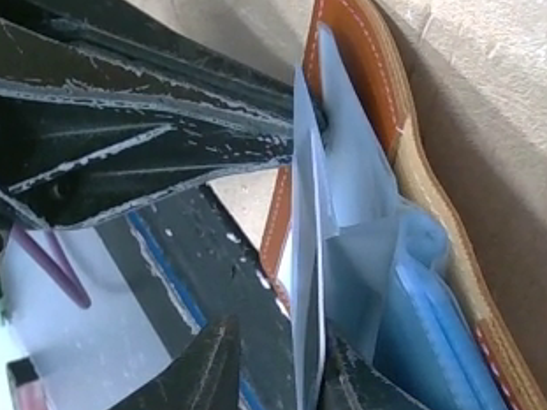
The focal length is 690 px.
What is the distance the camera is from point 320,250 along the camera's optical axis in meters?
0.13

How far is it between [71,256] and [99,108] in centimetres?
29.7

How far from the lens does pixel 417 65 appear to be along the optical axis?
5.94 inches

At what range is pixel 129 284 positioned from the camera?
0.35 m

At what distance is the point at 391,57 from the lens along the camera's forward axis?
14.6 centimetres

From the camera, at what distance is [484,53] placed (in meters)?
0.14

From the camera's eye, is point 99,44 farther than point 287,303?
No

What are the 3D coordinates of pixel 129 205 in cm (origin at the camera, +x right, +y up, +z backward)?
(-4.0, 0.0, -19.1)

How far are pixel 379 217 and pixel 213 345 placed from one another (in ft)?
0.14

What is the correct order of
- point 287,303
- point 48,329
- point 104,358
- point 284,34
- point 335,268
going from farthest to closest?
point 48,329 → point 104,358 → point 287,303 → point 284,34 → point 335,268

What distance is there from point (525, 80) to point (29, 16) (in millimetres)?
105

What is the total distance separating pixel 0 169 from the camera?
0.566 feet

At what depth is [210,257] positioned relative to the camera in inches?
10.61

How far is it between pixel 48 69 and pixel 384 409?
10.1 cm

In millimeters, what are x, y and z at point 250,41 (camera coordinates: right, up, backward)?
(-7, 47, -204)

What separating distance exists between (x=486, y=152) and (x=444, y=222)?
25mm

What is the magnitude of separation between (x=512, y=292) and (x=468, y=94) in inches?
1.69

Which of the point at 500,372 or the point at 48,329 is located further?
the point at 48,329

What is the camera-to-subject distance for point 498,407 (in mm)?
107

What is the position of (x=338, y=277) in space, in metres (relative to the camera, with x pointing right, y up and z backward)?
(0.013, -0.014, -0.135)

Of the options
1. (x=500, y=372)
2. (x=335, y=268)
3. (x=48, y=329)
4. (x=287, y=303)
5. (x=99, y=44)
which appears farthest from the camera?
(x=48, y=329)

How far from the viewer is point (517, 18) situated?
12.7cm

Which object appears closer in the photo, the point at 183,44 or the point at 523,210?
the point at 523,210
